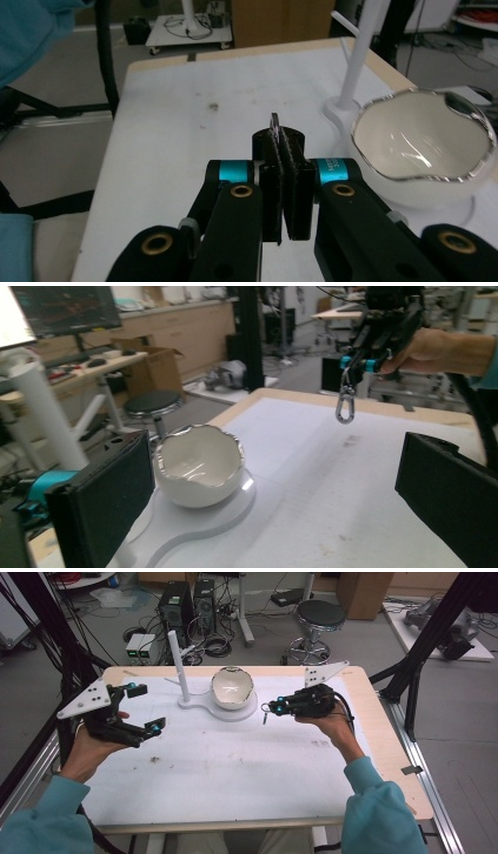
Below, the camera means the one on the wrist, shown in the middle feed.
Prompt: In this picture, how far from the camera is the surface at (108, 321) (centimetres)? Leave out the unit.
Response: 166.3

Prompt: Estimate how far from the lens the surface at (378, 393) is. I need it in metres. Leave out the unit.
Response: 2.096

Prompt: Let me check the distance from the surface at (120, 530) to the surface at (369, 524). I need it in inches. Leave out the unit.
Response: 14.2

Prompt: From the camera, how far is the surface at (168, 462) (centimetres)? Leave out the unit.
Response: 38.2

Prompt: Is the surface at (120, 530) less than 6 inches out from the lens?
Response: yes

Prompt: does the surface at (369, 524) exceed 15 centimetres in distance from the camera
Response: yes

